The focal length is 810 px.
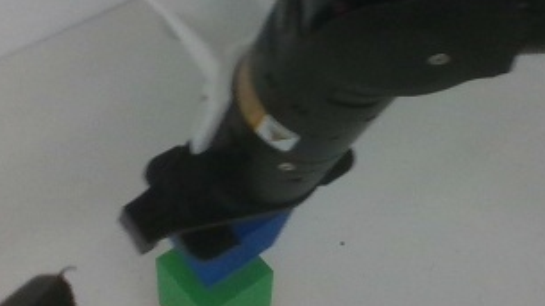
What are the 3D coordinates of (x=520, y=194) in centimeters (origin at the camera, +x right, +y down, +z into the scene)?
(20.4, 3.4, 66.1)

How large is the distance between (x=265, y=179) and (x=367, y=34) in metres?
0.124

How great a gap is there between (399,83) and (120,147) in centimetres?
46.7

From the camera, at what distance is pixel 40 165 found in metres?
0.676

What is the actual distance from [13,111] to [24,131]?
0.089 ft

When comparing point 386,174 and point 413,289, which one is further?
point 386,174

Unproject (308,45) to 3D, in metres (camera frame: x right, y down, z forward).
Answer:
(0.011, -0.033, 0.249)

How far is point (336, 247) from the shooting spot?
0.622m

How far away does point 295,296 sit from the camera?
1.945 feet

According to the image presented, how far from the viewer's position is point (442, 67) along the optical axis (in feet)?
0.806

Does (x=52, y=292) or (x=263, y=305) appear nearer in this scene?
(x=52, y=292)

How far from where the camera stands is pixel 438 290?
1.966 ft

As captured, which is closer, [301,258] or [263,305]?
[263,305]

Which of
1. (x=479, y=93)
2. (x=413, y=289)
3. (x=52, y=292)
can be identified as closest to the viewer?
(x=52, y=292)

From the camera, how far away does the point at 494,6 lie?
22.6 centimetres

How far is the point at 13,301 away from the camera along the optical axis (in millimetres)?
108

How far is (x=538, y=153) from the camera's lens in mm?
692

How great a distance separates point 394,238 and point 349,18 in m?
0.416

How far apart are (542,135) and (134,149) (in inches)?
13.94

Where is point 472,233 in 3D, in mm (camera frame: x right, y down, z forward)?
(157, 63, 634)

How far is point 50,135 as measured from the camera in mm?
698

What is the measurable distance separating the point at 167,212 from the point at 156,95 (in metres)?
0.375

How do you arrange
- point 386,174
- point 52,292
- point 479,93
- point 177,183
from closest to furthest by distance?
point 52,292 → point 177,183 → point 386,174 → point 479,93
